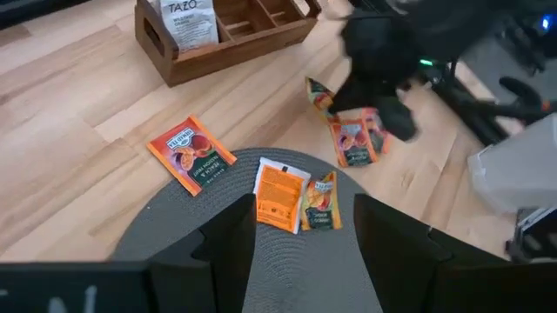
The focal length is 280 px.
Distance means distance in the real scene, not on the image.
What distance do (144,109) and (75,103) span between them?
65 millimetres

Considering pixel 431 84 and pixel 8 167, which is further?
pixel 431 84

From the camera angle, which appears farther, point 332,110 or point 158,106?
point 332,110

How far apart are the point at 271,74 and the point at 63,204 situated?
293 mm

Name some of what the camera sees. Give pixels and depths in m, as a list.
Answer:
- disc (287,269): 0.317 m

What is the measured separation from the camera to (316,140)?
40.4cm

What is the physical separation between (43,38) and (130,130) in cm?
13.2

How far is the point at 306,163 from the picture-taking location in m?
0.38

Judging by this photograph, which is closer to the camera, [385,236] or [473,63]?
[385,236]

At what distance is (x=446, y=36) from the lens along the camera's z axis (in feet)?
0.85

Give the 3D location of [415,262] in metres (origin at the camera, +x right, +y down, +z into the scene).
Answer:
(0.031, 0.024, 0.065)

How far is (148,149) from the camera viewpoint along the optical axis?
301 millimetres

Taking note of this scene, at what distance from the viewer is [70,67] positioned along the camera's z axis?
0.30 m

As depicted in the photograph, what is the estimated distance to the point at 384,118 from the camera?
0.953ft

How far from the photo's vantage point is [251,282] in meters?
0.30

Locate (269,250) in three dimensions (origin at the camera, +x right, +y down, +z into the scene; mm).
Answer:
(-13, 103, 316)

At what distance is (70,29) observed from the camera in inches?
12.21

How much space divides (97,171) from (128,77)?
0.377 feet
